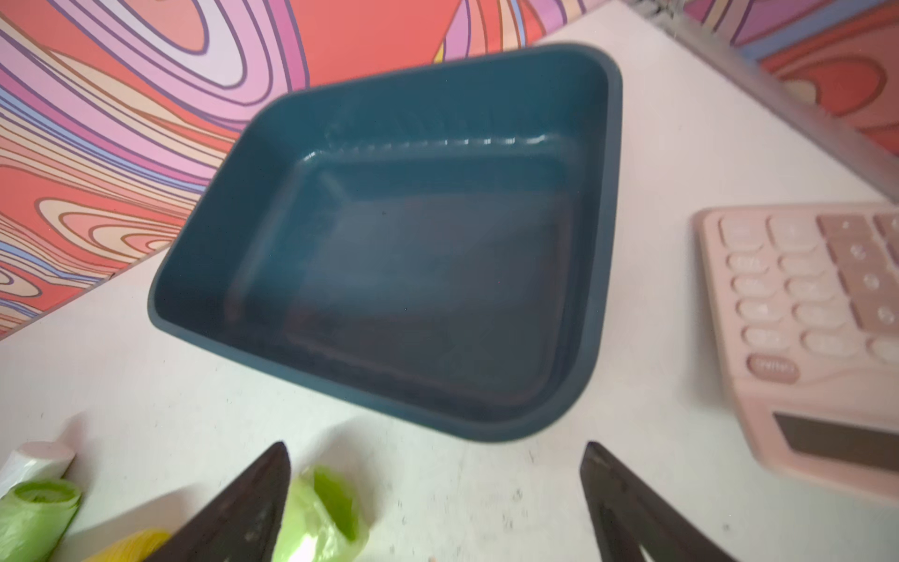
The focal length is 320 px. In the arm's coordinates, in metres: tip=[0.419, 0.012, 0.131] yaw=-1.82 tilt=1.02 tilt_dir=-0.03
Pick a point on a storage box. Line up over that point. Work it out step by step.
Storage box: pixel (413, 272)
Where the gripper would land: (499, 468)
Offset right in the image ≈ -0.061 m
Offset up in the image ≈ 0.137 m
Image right, in the arm's axes = (cos(yaw), sin(yaw)) = (cos(-1.82), sin(-1.82)) = (-0.247, -0.969)
Image up, in the arm's axes = (-sin(yaw), cos(yaw)) = (0.969, -0.247)
Move = offset right · image right + offset up · image up = -0.061 · (-0.247, -0.969) + 0.137 · (0.969, -0.247) = (0.148, 0.025) m
New position = tip + move = (0.419, 0.012) + (0.148, 0.025) = (0.567, 0.037) m
Distance to move = √(0.148² + 0.025²) = 0.150 m
Already lined up (within 0.02 m)? 0.150 ≥ 0.02, so no
